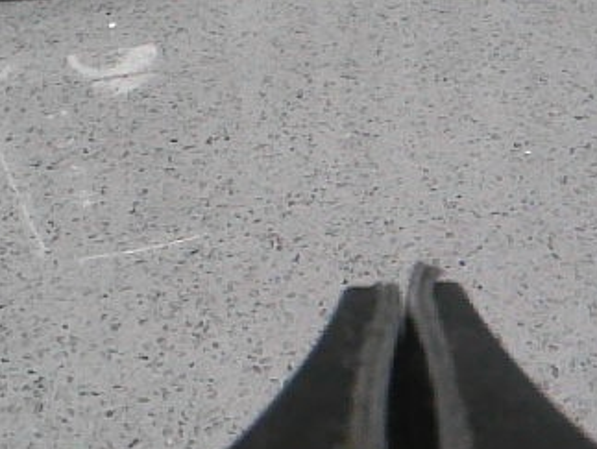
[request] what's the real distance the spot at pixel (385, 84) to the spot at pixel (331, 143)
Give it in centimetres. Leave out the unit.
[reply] 4.4
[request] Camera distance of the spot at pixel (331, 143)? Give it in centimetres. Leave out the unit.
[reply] 35.7
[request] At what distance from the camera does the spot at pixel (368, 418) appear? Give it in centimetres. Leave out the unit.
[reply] 8.7
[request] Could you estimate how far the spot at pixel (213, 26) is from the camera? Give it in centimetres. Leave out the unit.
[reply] 42.0
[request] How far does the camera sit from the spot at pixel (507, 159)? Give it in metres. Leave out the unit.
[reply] 0.343
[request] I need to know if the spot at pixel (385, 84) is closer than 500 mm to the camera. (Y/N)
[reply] Y
